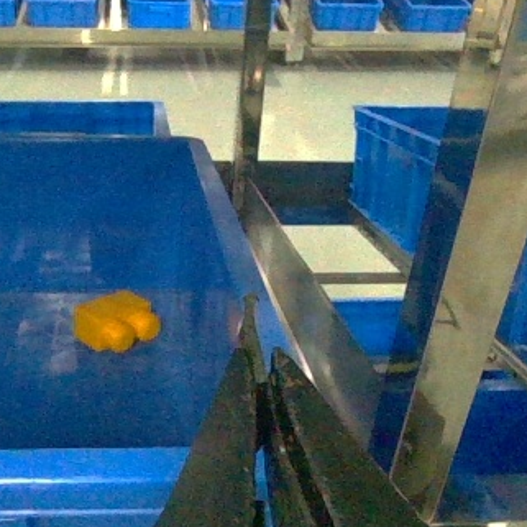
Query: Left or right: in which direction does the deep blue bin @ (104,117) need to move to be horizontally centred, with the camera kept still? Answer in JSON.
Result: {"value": "right"}
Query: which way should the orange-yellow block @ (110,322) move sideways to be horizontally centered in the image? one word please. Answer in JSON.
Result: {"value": "right"}
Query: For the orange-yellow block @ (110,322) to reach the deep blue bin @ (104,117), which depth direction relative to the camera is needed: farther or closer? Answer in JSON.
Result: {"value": "farther"}
